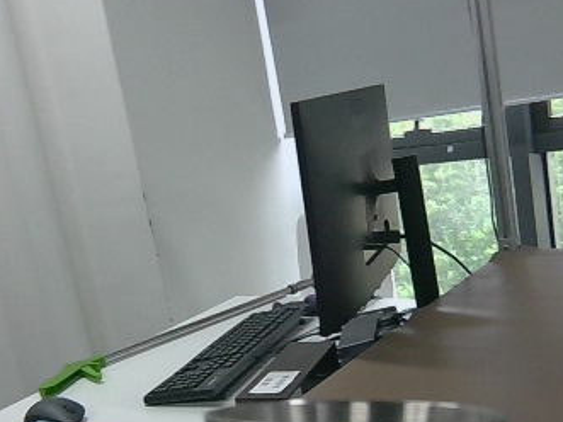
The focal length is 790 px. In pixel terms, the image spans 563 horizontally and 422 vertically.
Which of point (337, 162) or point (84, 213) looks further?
point (84, 213)

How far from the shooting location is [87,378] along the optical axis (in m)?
1.49

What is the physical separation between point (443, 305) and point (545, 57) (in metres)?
1.59

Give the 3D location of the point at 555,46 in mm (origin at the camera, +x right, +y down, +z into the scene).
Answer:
(861, -514, 2543)

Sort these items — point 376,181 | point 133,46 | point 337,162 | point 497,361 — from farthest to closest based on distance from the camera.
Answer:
point 133,46 > point 376,181 > point 337,162 > point 497,361

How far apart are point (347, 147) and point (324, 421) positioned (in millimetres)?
1016

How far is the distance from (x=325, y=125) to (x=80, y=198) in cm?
170.4

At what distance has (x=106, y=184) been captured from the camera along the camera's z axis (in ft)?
8.47

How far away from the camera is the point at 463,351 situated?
40.10 inches

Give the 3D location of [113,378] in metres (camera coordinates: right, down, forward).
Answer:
(-0.316, 0.314, 1.466)

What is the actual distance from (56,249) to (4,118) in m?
0.46

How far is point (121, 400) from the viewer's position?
1.34m

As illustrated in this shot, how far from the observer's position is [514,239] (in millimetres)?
1491

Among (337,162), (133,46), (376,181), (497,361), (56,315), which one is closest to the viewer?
(497,361)

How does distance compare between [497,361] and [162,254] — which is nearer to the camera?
[497,361]

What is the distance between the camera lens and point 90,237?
266.8 cm

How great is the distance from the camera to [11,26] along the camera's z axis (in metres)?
2.62

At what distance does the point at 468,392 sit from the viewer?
0.88m

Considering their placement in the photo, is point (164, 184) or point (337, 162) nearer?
point (337, 162)

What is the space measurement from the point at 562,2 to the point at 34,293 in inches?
77.20

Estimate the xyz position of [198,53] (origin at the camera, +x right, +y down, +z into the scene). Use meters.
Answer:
(-0.283, -0.531, 2.749)

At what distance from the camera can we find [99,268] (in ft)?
8.78

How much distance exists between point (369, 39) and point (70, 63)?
3.396 ft
